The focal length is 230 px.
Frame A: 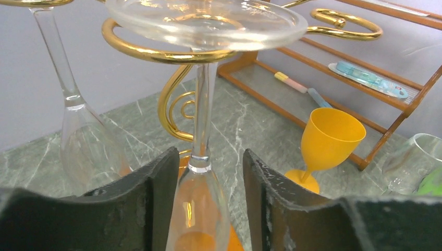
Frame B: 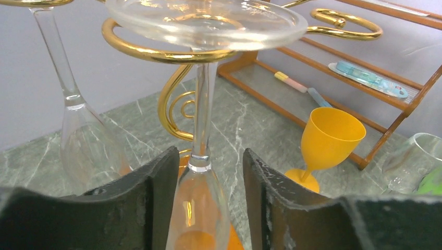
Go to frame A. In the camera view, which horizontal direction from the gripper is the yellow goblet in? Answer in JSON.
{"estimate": "right"}
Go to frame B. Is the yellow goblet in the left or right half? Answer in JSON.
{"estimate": "right"}
